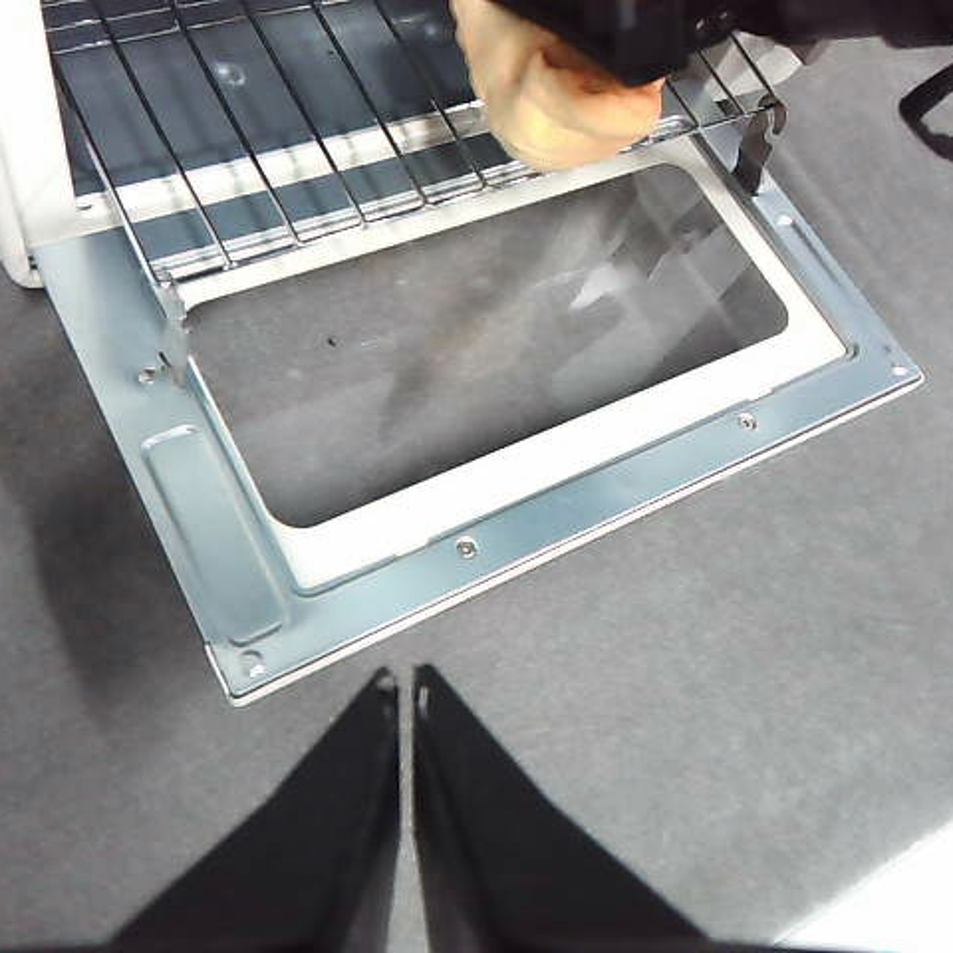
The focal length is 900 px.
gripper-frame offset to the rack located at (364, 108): 18 millimetres left; 84 millimetres up; 293 millimetres forward.
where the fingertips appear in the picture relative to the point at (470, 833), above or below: Above.
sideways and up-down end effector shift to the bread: 47 millimetres right; 80 millimetres up.
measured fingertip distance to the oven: 236 millimetres.
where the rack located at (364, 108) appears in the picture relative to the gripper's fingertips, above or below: Above.
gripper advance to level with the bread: 188 millimetres.
